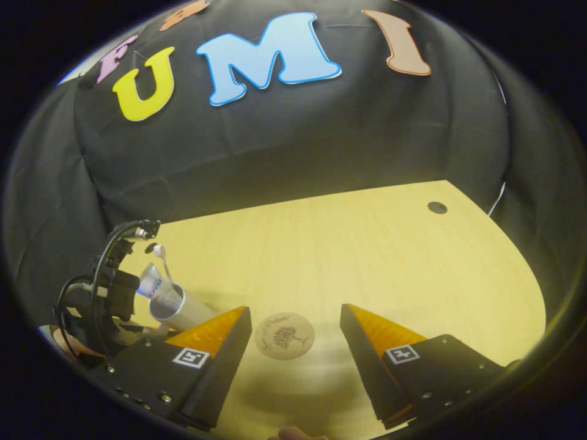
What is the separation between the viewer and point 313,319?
0.848ft

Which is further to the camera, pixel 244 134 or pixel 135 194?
pixel 135 194

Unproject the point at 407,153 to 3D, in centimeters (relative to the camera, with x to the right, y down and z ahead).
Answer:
(32.1, -21.8, 45.9)

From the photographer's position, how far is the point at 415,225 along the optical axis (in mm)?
377

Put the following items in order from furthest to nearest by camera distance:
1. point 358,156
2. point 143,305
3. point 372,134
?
1. point 358,156
2. point 372,134
3. point 143,305

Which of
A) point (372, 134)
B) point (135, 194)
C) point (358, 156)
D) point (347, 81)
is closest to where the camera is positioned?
point (347, 81)

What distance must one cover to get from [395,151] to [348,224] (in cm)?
27.8

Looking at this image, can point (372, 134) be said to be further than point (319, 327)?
Yes

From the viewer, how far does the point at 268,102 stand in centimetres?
42.5

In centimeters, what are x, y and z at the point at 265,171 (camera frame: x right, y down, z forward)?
(-8.2, -16.0, 55.0)

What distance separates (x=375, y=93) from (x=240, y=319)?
56.0 cm

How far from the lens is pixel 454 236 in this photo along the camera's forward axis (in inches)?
12.39

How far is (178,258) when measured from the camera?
1.499 ft

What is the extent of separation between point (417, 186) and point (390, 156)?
137 mm

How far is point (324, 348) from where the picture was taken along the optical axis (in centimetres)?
21.2

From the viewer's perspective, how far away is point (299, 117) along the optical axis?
1.443 ft

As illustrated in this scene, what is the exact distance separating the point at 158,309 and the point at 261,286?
0.618 ft

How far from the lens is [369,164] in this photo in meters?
0.500

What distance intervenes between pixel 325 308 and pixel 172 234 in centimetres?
56.6

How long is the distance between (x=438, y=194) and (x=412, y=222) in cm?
18.2

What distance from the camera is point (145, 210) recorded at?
2.179ft

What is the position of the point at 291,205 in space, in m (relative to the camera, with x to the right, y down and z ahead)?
(-0.006, -0.050, 0.574)

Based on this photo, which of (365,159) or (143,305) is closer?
(143,305)
